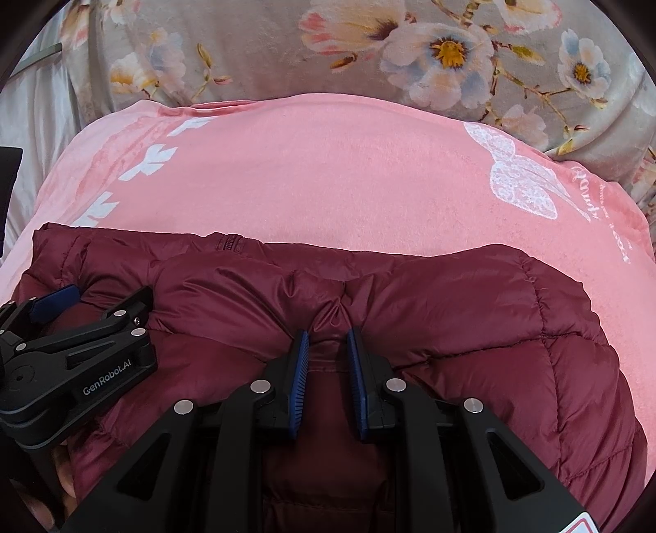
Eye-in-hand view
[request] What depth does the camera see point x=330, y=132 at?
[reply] 309mm
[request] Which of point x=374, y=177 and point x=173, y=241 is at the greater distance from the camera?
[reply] Point x=374, y=177
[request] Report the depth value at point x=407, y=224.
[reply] 207mm
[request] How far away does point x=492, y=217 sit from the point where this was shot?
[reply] 214mm
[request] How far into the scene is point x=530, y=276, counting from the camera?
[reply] 118mm
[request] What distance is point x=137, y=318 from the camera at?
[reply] 110mm
